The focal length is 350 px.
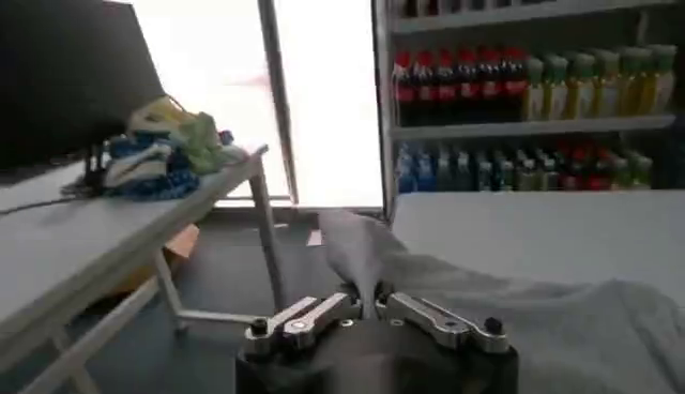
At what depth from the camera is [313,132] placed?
2.080m

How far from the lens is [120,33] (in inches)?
34.84

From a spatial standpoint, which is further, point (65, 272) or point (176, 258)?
point (176, 258)

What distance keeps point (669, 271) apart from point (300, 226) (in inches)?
79.90

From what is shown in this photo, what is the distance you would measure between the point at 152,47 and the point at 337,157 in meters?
1.284

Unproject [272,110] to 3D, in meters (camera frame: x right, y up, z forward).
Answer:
(-0.422, 0.537, 2.091)

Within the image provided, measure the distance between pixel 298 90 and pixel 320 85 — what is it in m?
0.137

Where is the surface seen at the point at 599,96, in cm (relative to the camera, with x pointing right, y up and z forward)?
(82.8, 33.8, 113.2)

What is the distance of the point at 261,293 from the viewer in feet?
5.557

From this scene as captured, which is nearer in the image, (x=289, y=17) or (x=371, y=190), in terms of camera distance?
(x=289, y=17)

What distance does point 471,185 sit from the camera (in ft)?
4.378

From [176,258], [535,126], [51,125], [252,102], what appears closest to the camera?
[51,125]

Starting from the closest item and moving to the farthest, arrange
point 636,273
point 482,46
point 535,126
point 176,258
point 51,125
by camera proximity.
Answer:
point 636,273 < point 51,125 < point 535,126 < point 482,46 < point 176,258

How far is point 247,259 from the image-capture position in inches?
78.04

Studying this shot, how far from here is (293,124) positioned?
2.087 m

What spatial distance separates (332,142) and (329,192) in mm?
320

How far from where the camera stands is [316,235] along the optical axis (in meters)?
2.163

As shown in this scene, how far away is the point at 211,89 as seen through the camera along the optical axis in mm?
2124

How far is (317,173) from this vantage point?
2188 millimetres

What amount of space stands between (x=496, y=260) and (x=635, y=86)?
1116 mm

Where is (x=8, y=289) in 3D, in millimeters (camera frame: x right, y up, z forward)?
(-435, -114, 456)

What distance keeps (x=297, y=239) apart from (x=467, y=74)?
4.443ft

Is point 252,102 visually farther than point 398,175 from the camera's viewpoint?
Yes
